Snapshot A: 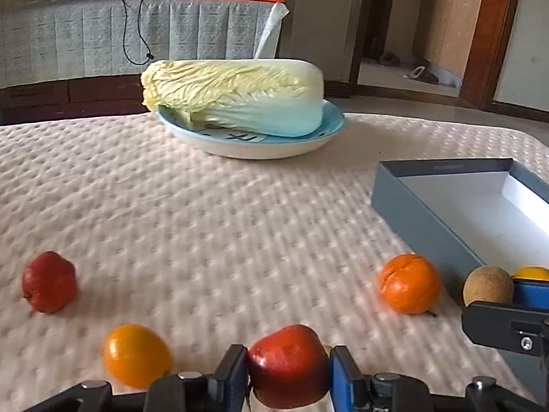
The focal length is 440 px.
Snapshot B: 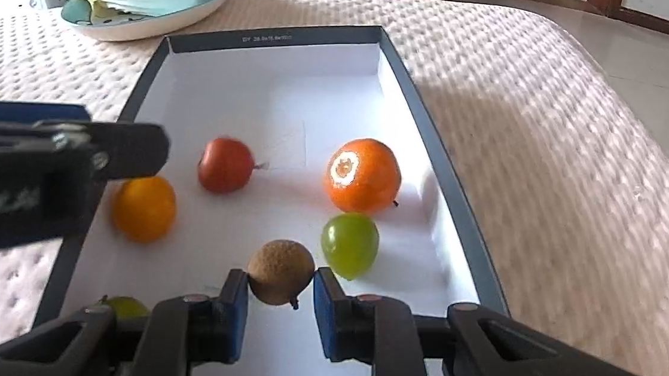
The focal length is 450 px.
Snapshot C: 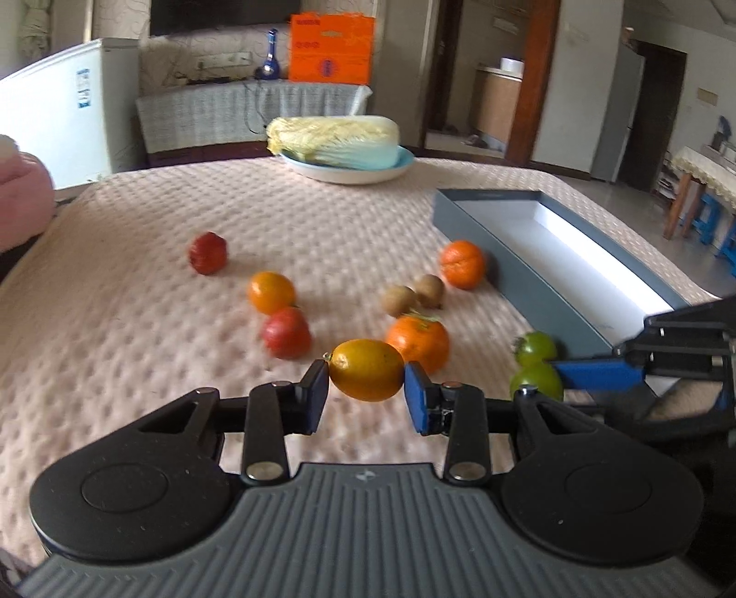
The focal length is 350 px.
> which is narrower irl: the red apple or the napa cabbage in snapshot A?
red apple
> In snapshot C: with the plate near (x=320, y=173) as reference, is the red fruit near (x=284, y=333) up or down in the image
down
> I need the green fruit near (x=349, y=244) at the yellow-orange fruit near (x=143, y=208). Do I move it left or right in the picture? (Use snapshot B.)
left
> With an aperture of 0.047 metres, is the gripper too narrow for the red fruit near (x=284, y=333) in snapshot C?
No
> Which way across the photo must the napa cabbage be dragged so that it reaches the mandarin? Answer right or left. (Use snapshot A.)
right
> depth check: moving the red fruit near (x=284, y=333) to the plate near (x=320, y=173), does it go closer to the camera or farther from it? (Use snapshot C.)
farther
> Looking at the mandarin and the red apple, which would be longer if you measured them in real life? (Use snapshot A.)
mandarin
